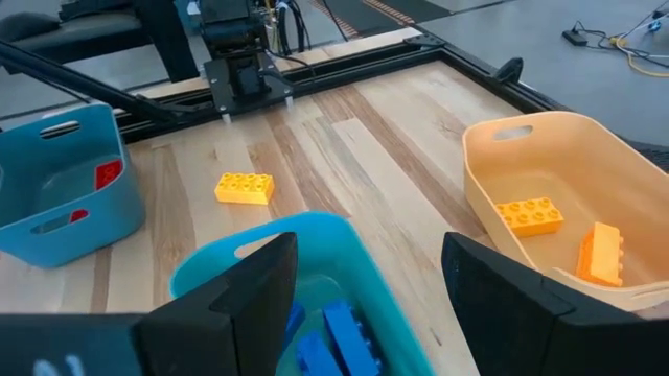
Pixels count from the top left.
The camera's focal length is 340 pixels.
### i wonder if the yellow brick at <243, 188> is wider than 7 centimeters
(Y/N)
N

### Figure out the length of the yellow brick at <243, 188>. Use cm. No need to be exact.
7 centimeters

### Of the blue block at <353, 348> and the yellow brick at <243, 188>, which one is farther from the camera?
the yellow brick

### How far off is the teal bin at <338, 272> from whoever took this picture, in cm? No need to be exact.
32 centimeters

